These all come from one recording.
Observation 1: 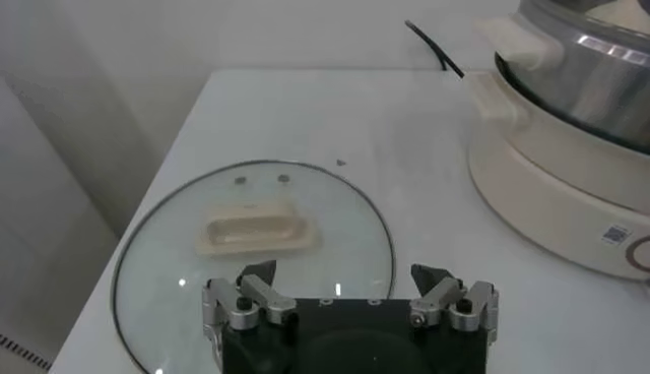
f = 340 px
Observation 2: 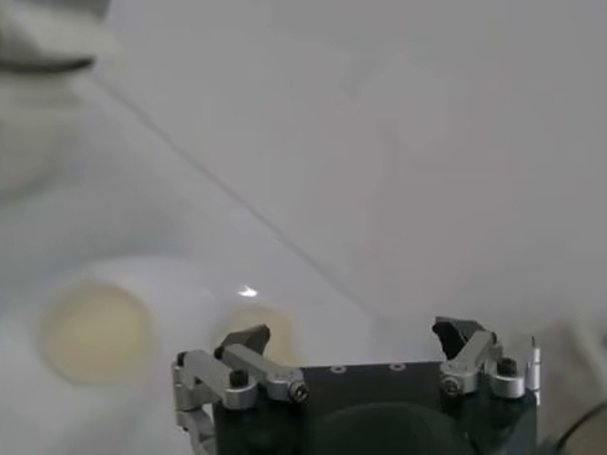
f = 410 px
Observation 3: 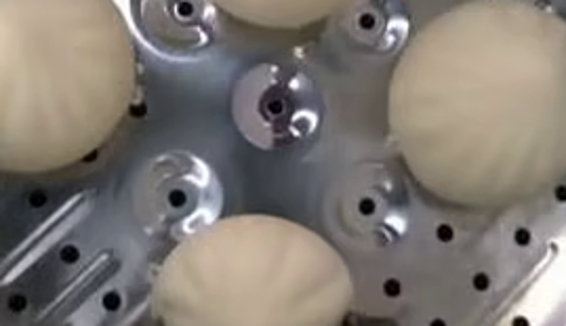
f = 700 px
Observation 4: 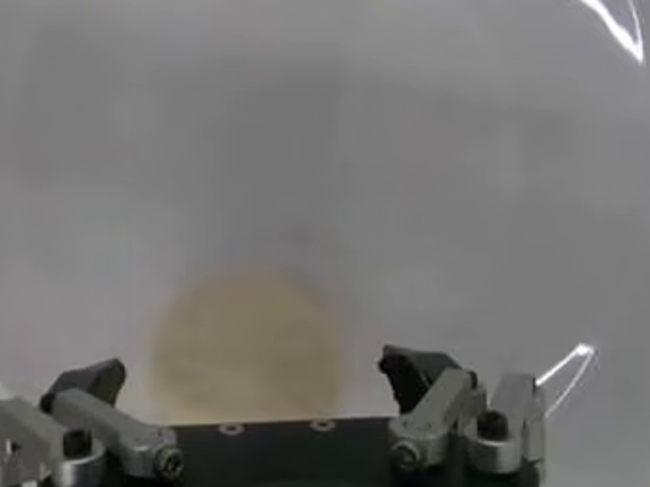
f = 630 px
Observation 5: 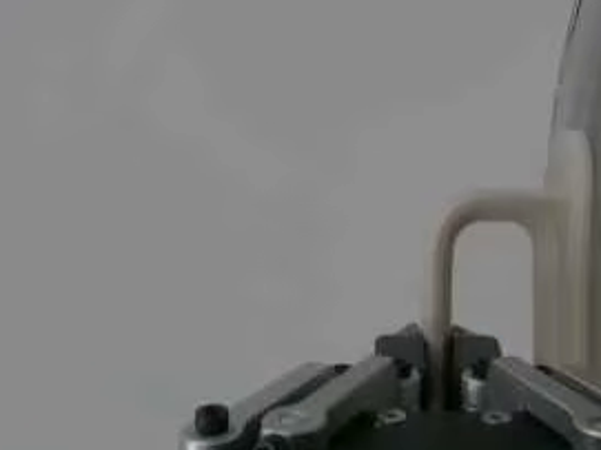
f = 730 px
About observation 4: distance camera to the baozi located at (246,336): 27.3 centimetres
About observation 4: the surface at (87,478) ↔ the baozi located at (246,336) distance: 13.8 centimetres
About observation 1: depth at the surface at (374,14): 58.0 centimetres
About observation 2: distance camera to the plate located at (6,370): 27.9 centimetres
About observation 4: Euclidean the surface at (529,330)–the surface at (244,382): 13.3 centimetres
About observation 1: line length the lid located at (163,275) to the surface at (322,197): 19.1 centimetres
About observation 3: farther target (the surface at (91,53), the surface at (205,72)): the surface at (205,72)
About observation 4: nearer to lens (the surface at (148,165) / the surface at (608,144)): the surface at (148,165)
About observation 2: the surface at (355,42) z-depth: 53.0 centimetres
